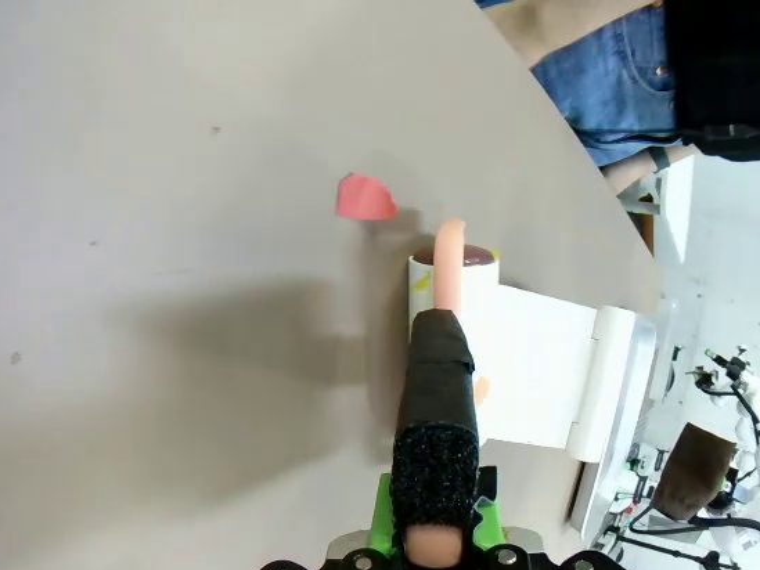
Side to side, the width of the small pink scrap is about 0.020 m.
